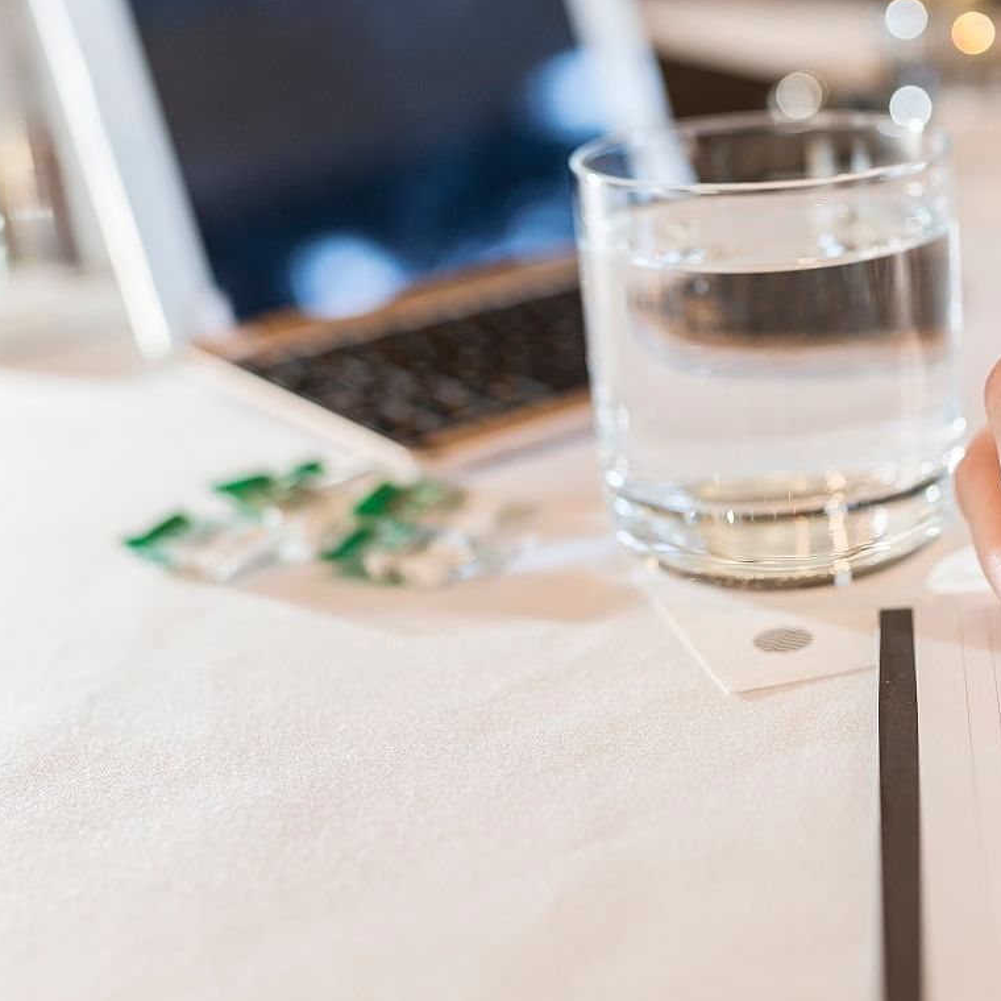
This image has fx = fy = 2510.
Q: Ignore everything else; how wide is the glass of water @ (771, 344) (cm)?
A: I'd estimate 7.7 centimetres.
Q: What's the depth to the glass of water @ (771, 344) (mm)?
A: About 519 millimetres from the camera.
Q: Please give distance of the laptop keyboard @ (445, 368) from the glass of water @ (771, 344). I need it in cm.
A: Estimated: 15.8 centimetres.
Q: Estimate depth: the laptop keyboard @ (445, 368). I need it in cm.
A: 65.1 centimetres, roughly.
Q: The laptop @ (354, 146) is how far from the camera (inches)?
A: Depth: 28.5 inches.
